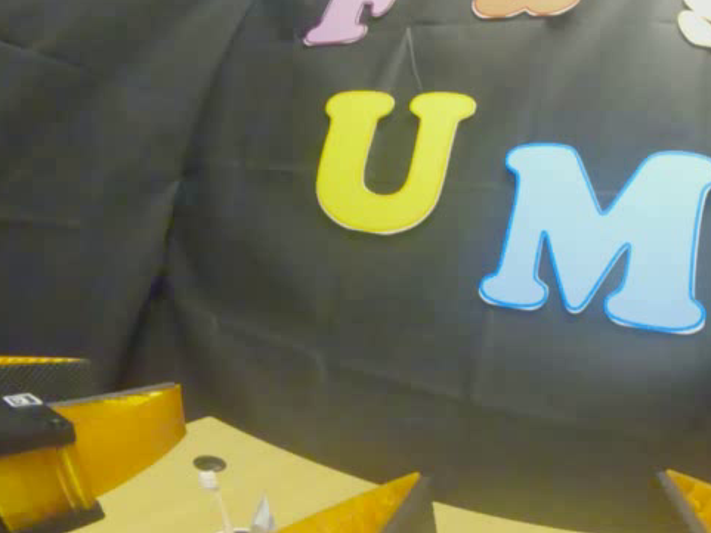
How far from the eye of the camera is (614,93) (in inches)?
23.16

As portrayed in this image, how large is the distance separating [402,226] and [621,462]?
20.84 inches

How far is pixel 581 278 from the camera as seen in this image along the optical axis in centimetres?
58.4

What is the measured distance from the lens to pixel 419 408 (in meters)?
0.71

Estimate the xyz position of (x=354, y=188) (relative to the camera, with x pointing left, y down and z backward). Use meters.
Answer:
(0.008, -0.153, -0.834)

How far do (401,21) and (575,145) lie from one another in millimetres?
495

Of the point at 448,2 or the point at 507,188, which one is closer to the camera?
the point at 507,188

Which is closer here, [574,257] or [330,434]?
[574,257]

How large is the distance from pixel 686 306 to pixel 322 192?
648mm

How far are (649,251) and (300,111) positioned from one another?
2.422 ft

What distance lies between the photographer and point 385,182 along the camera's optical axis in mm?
799

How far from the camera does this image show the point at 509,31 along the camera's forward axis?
2.324 ft

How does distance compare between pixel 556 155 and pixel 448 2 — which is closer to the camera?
pixel 556 155

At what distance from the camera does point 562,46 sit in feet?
2.12

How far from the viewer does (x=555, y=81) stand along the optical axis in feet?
2.12

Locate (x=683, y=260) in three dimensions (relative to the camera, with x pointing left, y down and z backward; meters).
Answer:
(-0.418, -0.011, -0.505)

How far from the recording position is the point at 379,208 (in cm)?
79.8
